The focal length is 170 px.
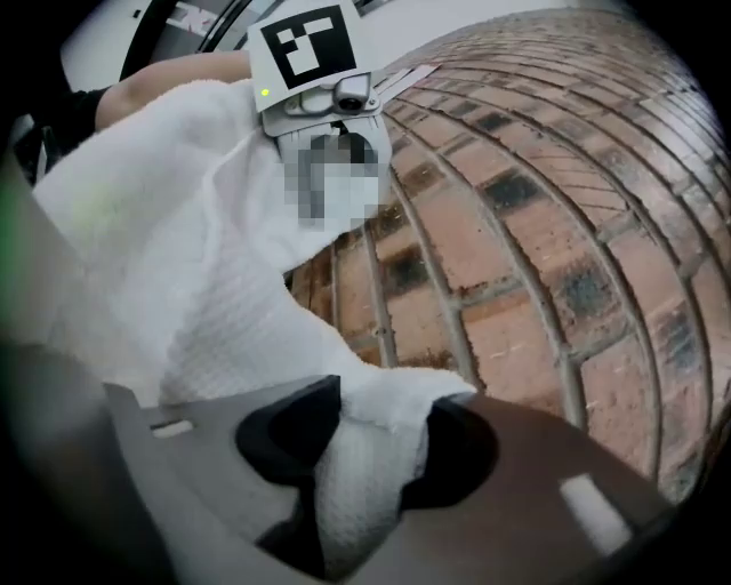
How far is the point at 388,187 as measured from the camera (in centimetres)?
21.3

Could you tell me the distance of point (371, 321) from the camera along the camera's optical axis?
0.165 meters

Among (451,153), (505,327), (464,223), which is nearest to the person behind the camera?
(505,327)

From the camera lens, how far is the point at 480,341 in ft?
0.342

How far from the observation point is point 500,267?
0.357 feet

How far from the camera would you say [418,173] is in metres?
0.189

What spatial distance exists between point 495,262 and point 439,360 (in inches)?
3.36

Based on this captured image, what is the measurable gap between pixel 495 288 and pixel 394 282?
86 millimetres

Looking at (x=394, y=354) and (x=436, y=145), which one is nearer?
(x=394, y=354)

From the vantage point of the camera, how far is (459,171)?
0.501 ft

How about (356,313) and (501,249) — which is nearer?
(501,249)

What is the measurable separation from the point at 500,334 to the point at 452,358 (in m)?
0.037

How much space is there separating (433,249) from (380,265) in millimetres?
56

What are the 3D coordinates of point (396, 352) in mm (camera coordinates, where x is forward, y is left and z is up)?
(140, -26, -52)

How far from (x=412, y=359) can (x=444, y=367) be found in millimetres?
26

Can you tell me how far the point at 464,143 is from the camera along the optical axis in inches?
6.21

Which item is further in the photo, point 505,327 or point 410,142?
point 410,142

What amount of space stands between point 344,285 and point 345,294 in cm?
1.3

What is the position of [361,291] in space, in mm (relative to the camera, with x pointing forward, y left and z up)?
(186, 6, -1)

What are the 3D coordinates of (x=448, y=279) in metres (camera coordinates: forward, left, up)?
(0.132, -0.066, 0.010)

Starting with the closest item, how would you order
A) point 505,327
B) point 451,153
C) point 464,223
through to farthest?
1. point 505,327
2. point 464,223
3. point 451,153

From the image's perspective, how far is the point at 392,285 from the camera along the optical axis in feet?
0.535

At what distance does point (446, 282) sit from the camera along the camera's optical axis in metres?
0.133
